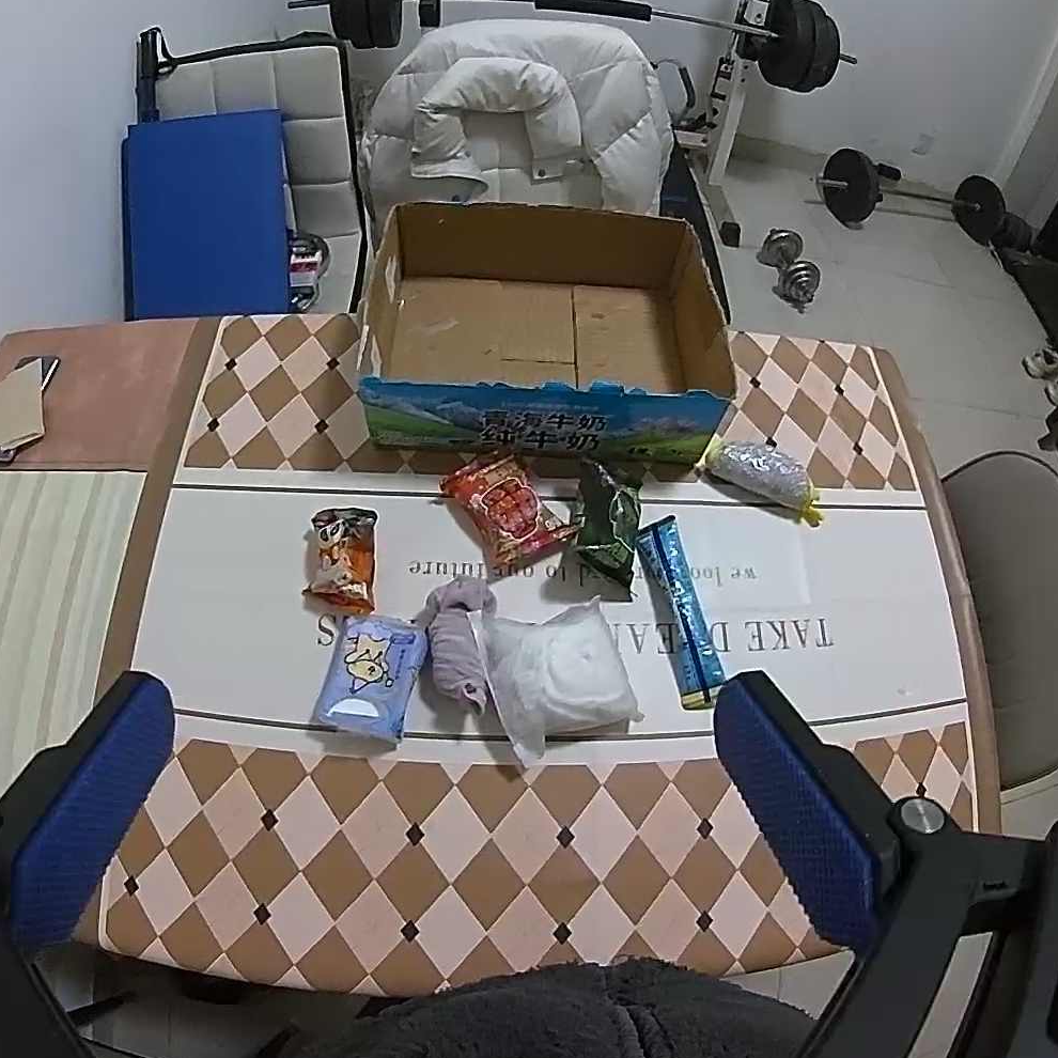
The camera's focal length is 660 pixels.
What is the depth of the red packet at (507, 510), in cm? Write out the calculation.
True span ≈ 6.1 cm
Opposite edges: (476, 532), (535, 491)
Span in pixels = sqrt((535 - 476)^2 + (532 - 491)^2) = 72 px
Depth = focal length * true span / span in pixels = 660 * 6.1 / 72 = 55.9 cm
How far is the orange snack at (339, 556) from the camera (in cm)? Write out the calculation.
True span ≈ 8.8 cm
Opposite edges: (338, 613), (341, 508)
Span in pixels = sqrt((341 - 338)^2 + (613 - 508)^2) = 105 px
Depth = focal length * true span / span in pixels = 660 * 8.8 / 105 = 55.3 cm
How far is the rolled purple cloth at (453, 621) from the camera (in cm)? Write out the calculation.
True span ≈ 9.2 cm
Opposite edges: (448, 697), (457, 579)
Span in pixels = sqrt((457 - 448)^2 + (697 - 579)^2) = 118 px
Depth = focal length * true span / span in pixels = 660 * 9.2 / 118 = 51.5 cm
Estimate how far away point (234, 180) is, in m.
1.01
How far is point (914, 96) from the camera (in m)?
1.69
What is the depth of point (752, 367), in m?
0.68
